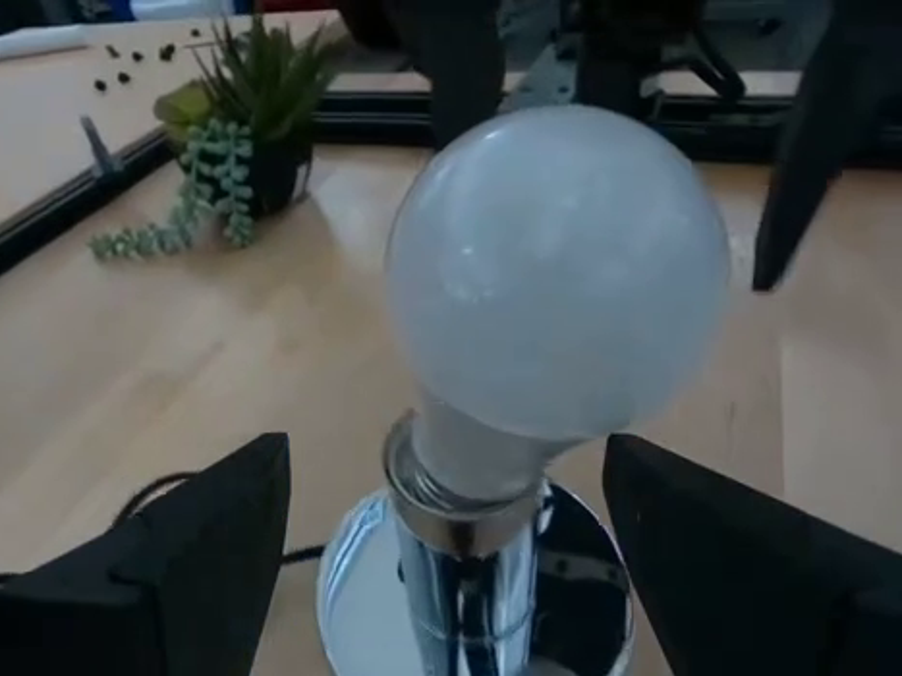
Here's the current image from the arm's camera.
the bulb at column 561, row 250, width
Answer in a sentence. To fit around the bulb at column 561, row 250, the fingers should spread 0.048 metres.
What's the depth of the bulb at column 561, row 250 in this frame? Answer in a sentence. The bulb at column 561, row 250 is at a depth of 0.079 metres.
